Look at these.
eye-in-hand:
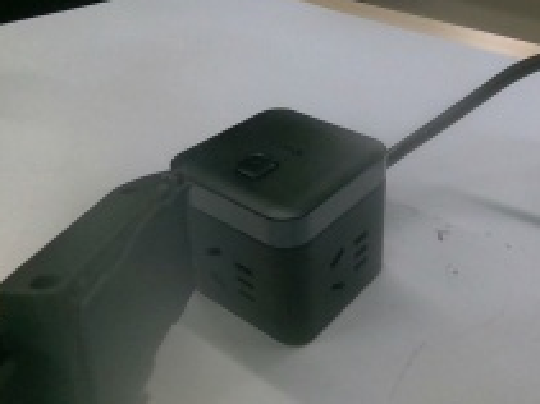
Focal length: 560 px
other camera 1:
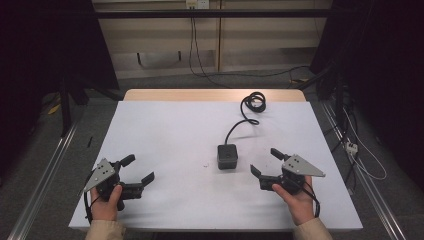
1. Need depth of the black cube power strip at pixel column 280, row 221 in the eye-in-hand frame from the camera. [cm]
Looks like 17.1 centimeters.
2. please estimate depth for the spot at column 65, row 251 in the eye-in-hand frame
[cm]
It's 7.6 centimeters away.
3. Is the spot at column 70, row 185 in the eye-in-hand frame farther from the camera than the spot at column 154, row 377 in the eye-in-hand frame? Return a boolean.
True
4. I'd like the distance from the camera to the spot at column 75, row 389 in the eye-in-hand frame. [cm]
Approximately 7.1 centimeters.
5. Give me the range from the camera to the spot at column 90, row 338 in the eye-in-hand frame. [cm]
It's about 7.0 centimeters away.
